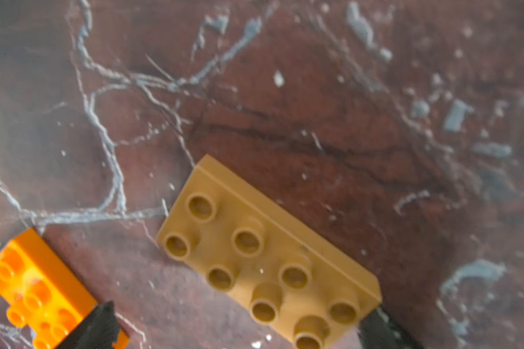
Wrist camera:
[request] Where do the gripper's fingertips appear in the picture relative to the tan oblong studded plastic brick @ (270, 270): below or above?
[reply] Below
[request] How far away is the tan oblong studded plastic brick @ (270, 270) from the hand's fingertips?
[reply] About 21 mm
